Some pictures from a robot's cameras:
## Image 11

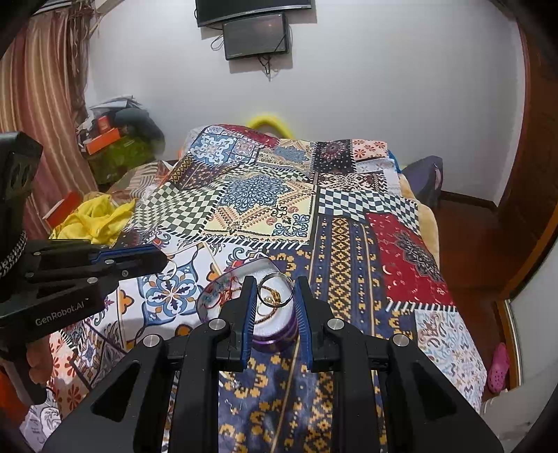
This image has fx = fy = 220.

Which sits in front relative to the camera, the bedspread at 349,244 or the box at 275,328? box
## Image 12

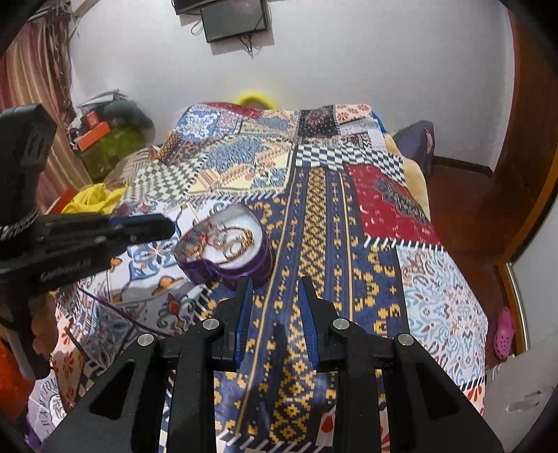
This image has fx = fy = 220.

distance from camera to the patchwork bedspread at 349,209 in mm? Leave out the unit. 246
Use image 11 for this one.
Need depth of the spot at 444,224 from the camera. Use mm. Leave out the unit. 1166
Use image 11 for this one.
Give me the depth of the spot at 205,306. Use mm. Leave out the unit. 204
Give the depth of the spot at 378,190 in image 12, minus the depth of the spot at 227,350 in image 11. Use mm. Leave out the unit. 201
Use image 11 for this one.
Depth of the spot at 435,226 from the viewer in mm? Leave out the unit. 397
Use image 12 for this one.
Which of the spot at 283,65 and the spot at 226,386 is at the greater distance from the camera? spot at 283,65
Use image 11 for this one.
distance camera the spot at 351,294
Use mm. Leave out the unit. 218
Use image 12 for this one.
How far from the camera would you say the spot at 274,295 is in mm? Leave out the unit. 186
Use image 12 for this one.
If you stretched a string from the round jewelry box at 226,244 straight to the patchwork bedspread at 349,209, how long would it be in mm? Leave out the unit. 146
